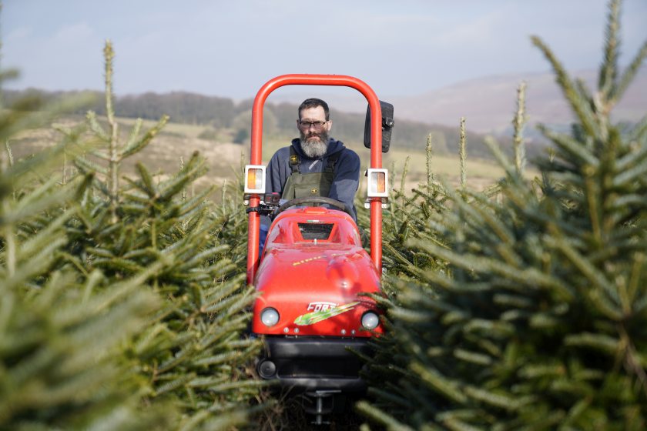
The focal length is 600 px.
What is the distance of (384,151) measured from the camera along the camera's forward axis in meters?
5.30

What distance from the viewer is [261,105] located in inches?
195

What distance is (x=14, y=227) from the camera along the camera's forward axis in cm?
319

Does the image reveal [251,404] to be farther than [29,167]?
Yes

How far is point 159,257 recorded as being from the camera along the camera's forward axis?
293 centimetres

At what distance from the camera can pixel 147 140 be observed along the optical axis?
9.99 feet

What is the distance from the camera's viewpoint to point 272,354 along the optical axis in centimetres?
354

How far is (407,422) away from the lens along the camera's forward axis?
2.89m

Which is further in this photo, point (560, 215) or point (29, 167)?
point (560, 215)

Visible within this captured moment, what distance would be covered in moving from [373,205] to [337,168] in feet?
5.22

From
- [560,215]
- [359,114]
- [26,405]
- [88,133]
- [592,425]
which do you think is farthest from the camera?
[359,114]

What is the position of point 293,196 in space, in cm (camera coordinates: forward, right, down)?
(643, -32, -20)

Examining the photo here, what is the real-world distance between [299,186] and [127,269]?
3.55 meters

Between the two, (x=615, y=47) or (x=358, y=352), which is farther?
(x=358, y=352)

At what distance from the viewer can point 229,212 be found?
8.46m

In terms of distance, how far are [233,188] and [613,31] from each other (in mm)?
8256

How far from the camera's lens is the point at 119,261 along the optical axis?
2.91 metres

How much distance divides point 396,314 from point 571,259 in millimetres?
887

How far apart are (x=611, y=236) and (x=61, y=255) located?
7.70 feet

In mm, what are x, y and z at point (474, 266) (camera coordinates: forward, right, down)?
(2391, 599, 204)

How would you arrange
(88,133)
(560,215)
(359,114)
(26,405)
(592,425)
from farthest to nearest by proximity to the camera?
(359,114)
(88,133)
(560,215)
(592,425)
(26,405)

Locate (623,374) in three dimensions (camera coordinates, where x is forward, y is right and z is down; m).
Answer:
(2.13, 1.06, 0.56)

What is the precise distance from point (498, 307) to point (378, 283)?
1.52 m
